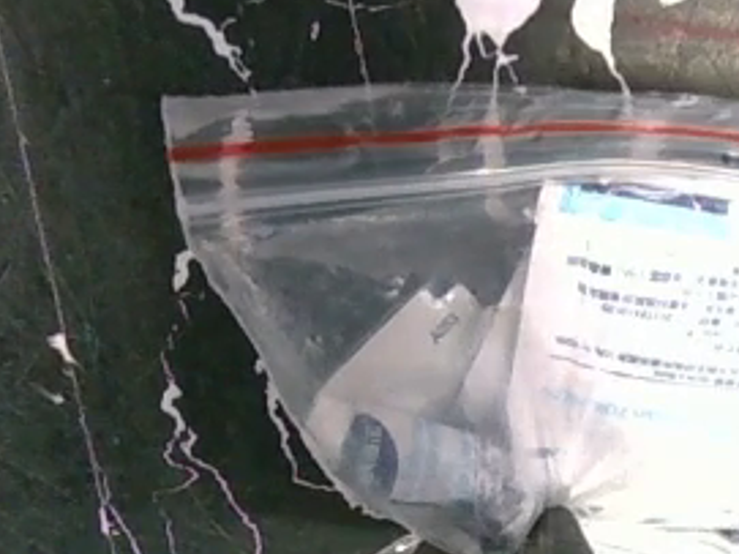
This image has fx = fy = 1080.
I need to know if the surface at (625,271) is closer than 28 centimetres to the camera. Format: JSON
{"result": true}
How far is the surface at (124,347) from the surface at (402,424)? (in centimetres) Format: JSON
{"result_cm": 3.4}
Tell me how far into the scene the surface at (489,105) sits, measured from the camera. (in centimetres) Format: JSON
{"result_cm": 11.4}
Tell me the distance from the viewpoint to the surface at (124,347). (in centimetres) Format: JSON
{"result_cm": 13.5}
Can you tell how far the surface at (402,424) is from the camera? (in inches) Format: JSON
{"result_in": 5.2}
